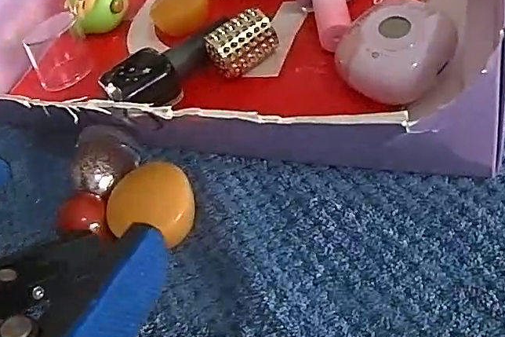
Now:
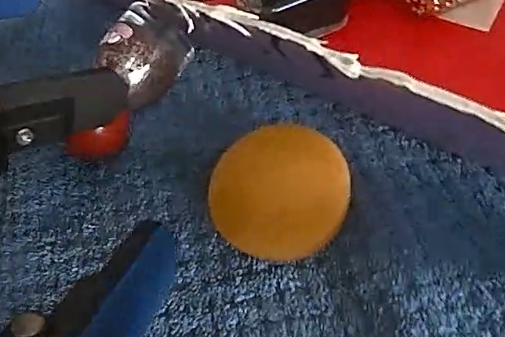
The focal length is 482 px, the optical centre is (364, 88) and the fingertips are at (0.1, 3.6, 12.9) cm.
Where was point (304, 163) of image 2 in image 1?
[159, 183]
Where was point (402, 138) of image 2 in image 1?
[227, 158]
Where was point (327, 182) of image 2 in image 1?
[178, 195]
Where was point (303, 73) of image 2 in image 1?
[147, 130]
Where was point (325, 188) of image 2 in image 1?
[178, 200]
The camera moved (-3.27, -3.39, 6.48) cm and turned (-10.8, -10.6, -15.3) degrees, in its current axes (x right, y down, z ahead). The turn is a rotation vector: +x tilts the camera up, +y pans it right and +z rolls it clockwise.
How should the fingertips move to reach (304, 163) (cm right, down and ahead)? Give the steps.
Same point in image 1: (159, 183)
Lens distortion: large, but it mostly cancels out here
Without the rotation = (159, 183) rotated by (10.8, 10.6, 15.3) degrees = (254, 47)
Shift in y = 47 − 163 = -116 px
Pixels from centre = 47 − 88 = -41 px
Depth = (focal length × move down − pixels from centre × move ahead) ÷ shift = (482 × (-3.39) − (-41) × 6.48) ÷ (-116) = (-1633.98 − (-265.68)) ÷ (-116) = -1368.3 ÷ (-116) = 11.8 cm
Right of the camera = (x − centre x) × depth ÷ focal length = (304 − 364) × 11.8 ÷ 482 = -1.5 cm
Down from the camera = (y − centre y) × depth ÷ focal length = (163 − 88) × 11.8 ÷ 482 = 1.8 cm
Offset = (right, down, depth) − fingertips = (-1.5, 1.8, 11.8) − (0.1, 3.6, 12.9) = (-1.6, -1.8, -1.1) cm
Between the fingers? no
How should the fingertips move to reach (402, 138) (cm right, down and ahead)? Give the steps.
Same point in image 1: (227, 158)
Lens distortion: small
Without the rotation = (227, 158) rotated by (10.8, 10.6, 15.3) degrees = (318, 41)
Shift in y = 41 − 138 = -97 px
Pixels from centre = 41 − 88 = -47 px
Depth = (focal length × move down − pixels from centre × move ahead) ÷ shift = (482 × (-3.39) − (-47) × 6.48) ÷ (-97) = (-1633.98 − (-304.56)) ÷ (-97) = -1329.42 ÷ (-97) = 13.7 cm
Right of the camera = (x − centre x) × depth ÷ focal length = (402 − 364) × 13.7 ÷ 482 = 1.1 cm
Down from the camera = (y − centre y) × depth ÷ focal length = (138 − 88) × 13.7 ÷ 482 = 1.4 cm
Offset = (right, down, depth) − fingertips = (1.1, 1.4, 13.7) − (0.1, 3.6, 12.9) = (1.0, -2.2, 0.8) cm
Between the fingers? no
